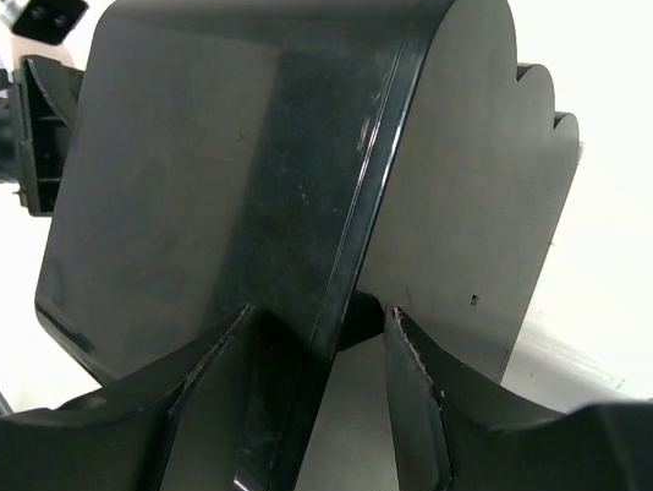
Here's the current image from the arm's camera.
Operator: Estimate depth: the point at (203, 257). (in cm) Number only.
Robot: 16.8
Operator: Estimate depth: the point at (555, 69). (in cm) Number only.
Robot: 27.7
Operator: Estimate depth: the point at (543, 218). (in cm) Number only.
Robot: 24.3
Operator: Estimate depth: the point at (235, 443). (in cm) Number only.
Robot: 11.3
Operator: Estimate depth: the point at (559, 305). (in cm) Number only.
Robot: 26.3
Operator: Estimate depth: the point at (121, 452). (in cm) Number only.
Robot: 5.5
